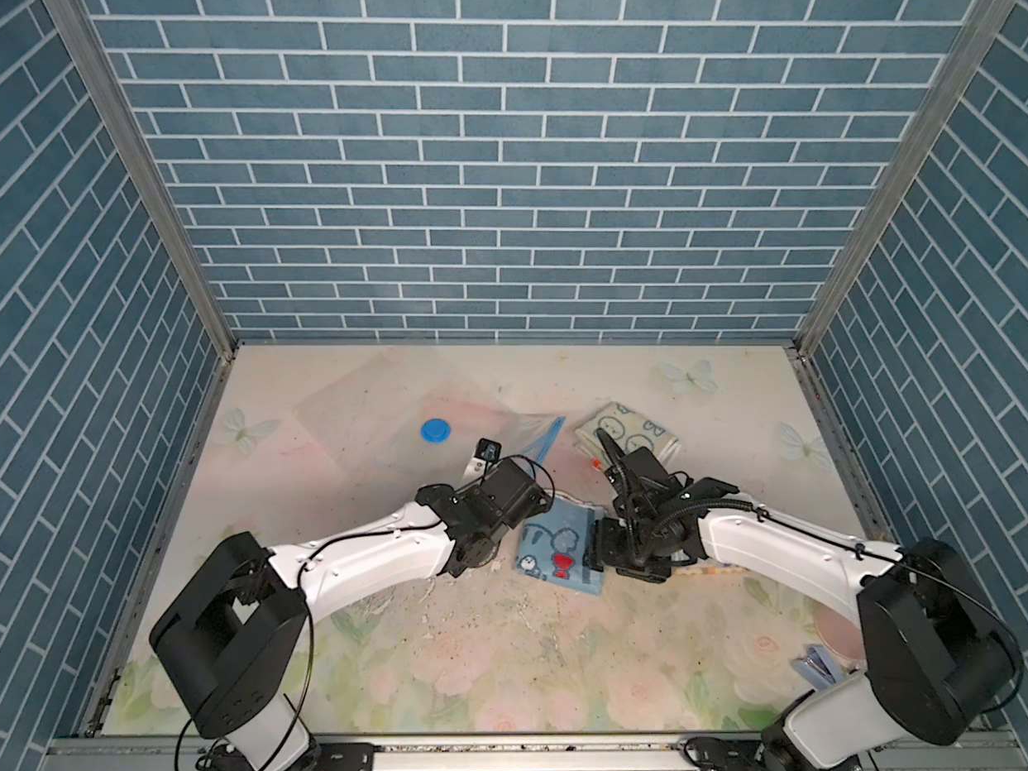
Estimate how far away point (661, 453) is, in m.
1.05
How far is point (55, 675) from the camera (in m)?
0.79
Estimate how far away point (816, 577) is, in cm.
52.1
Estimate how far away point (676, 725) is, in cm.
79.7
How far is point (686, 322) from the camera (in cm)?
124.1
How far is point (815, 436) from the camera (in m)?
1.10
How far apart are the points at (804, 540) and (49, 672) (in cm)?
89.7
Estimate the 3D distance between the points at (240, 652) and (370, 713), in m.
0.43
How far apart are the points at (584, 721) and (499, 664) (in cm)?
13.2
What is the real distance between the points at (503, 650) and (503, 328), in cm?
63.7
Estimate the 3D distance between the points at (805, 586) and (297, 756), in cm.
53.4
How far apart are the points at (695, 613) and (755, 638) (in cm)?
8.6
